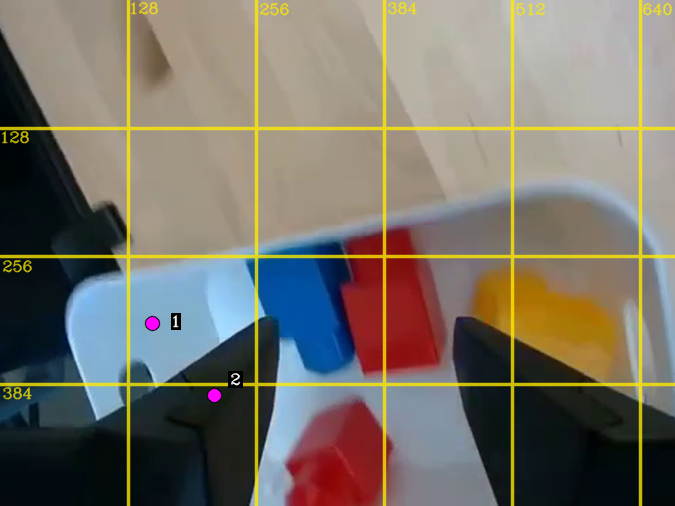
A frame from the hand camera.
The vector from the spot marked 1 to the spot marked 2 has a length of 16 centimetres.
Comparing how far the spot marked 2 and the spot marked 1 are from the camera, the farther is the spot marked 1.
